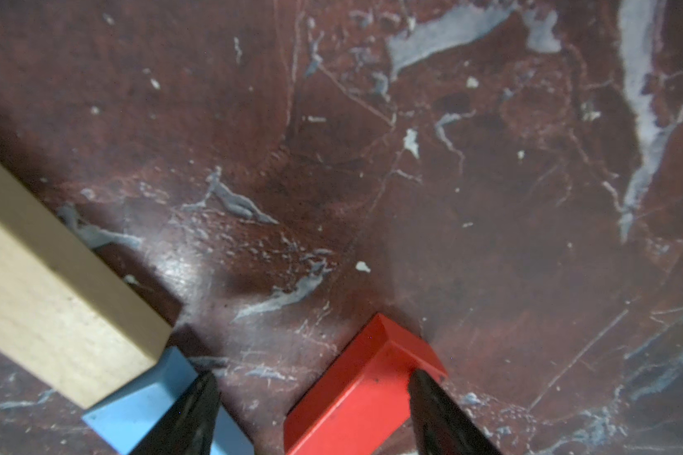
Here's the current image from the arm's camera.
- fingertips → the light-blue block at 135,408: 5.6 cm
- end effector centering move for the red block at 354,393: right 1.4 cm, then down 0.4 cm
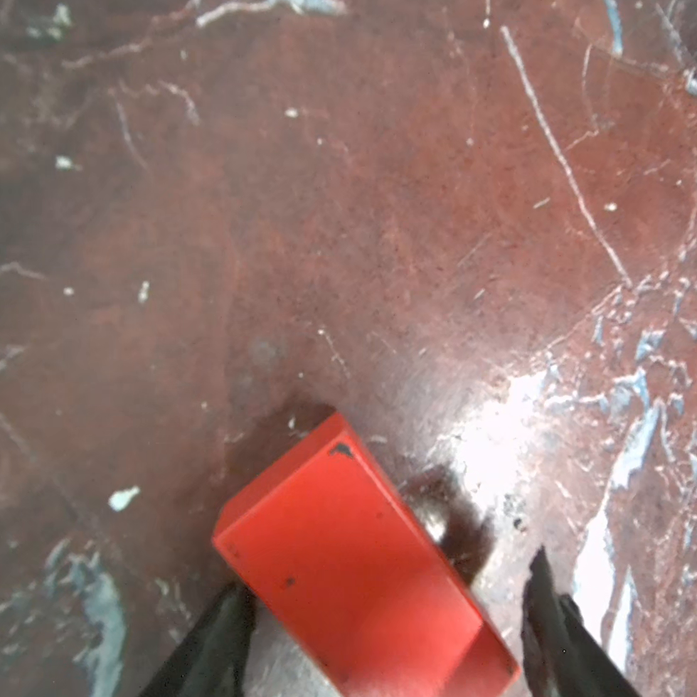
- fingertips → the red block at 353,569: 1.3 cm
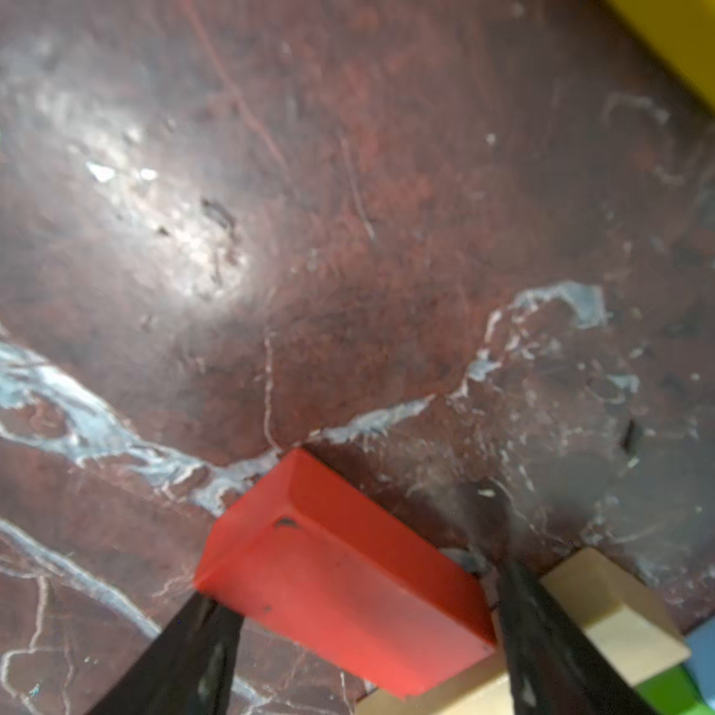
- fingertips → the tan bar at 610,619: 5.1 cm
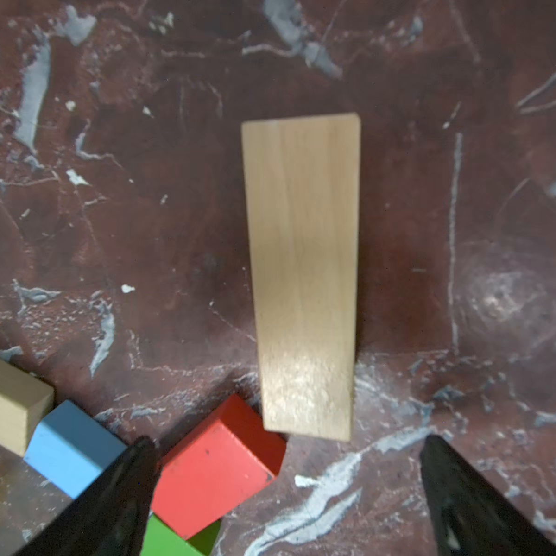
- fingertips → the red block at 216,465: 3.8 cm
